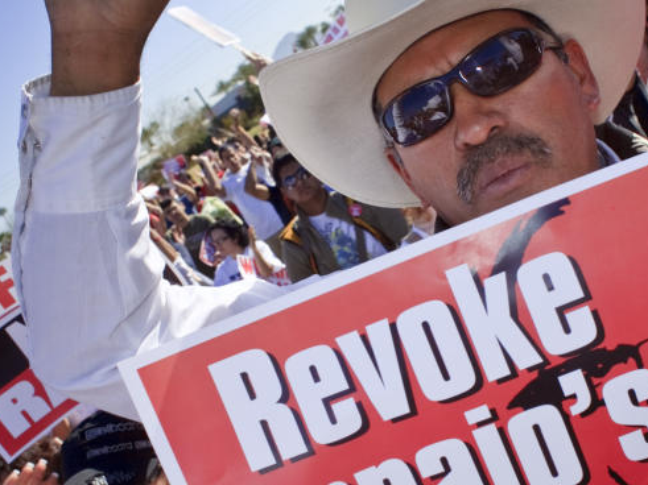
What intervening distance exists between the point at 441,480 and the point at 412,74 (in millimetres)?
1040

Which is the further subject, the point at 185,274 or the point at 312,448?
the point at 185,274

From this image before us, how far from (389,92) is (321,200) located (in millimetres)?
3653

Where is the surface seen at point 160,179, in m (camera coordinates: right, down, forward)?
(-11.95, -4.54, 55.67)

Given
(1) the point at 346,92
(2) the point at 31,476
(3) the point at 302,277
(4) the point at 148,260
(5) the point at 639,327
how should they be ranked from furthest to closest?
(3) the point at 302,277 > (2) the point at 31,476 > (1) the point at 346,92 > (4) the point at 148,260 > (5) the point at 639,327

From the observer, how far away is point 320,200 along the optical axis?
5.55 metres

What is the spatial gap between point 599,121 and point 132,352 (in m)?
1.42

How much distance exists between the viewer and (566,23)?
80.5 inches

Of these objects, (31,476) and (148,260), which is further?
(31,476)

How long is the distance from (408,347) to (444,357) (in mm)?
62

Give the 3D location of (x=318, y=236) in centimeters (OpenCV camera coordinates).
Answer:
(-3, -4, 550)

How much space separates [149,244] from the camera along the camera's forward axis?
65.7 inches

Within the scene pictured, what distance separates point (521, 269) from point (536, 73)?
732 mm

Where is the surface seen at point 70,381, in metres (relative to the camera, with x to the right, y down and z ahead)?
(-0.53, 0.30, 1.59)

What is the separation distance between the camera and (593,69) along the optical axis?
2.17 metres

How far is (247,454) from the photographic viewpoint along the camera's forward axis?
1.24 m

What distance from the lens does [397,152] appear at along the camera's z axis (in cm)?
187

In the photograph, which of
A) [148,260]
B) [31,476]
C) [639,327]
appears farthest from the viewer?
[31,476]

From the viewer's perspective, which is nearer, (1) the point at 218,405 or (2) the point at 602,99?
(1) the point at 218,405

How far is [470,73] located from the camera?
1.73m

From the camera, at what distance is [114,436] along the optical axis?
220 centimetres

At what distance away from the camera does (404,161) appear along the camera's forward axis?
184cm

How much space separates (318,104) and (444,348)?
1.05 m
